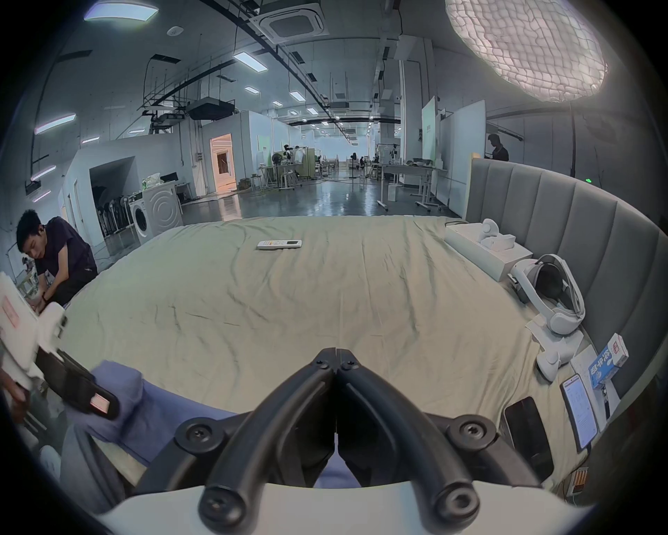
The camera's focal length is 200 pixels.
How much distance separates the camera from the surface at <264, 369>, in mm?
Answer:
I'd estimate 277 mm.
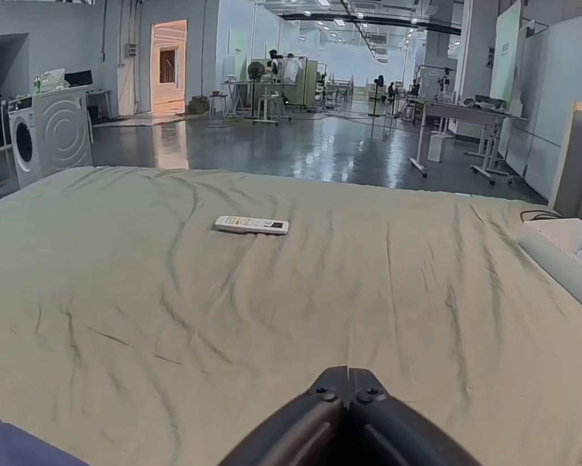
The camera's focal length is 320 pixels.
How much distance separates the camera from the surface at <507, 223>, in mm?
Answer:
I'd estimate 741 mm.
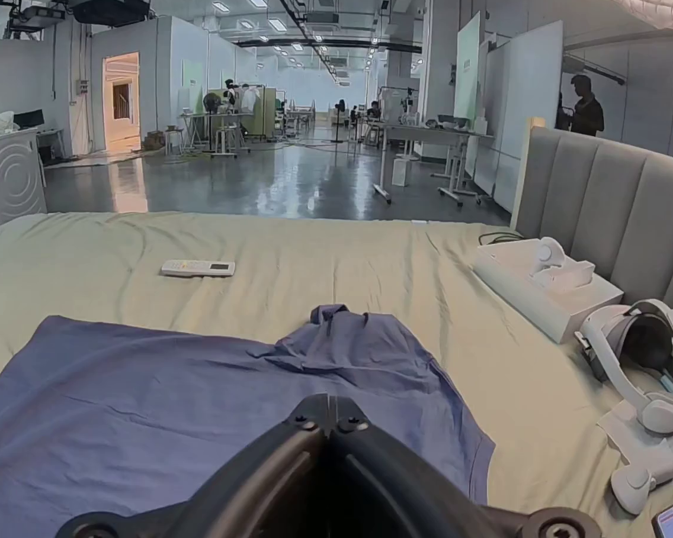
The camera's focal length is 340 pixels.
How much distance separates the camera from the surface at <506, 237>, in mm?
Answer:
I'd estimate 980 mm.
